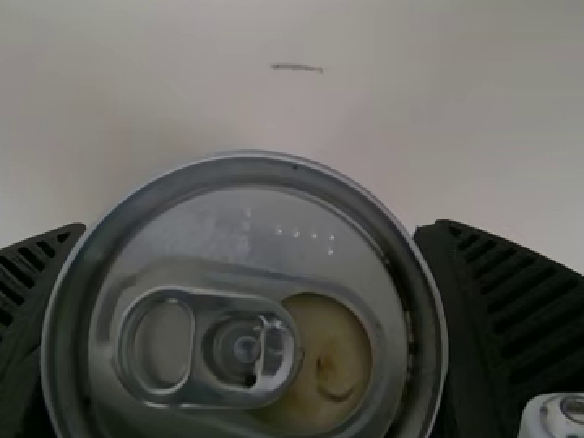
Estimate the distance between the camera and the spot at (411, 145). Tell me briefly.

Roughly 28.2cm from the viewpoint.

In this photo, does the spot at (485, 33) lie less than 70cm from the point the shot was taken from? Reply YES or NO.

YES.

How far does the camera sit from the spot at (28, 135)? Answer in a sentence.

I'd say 26.5cm.

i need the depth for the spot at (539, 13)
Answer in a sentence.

The depth is 29.3cm.

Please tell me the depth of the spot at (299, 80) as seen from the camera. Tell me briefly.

27.9cm, roughly.

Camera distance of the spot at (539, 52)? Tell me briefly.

29.2cm.

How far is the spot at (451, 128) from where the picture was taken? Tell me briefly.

Estimated at 28.5cm.

